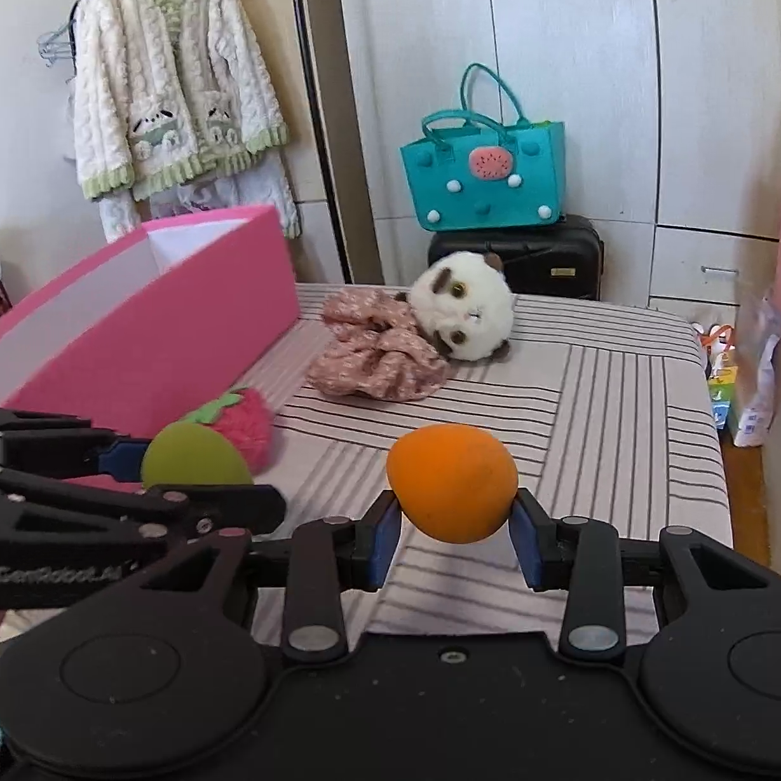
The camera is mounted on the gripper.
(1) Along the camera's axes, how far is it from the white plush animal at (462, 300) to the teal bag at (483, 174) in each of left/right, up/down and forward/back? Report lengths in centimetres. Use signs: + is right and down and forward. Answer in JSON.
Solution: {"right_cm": 5.3, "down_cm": -35.8, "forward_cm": 52.8}
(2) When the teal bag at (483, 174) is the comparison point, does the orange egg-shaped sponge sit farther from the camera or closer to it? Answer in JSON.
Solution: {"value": "closer"}
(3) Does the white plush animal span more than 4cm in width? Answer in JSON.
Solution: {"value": true}
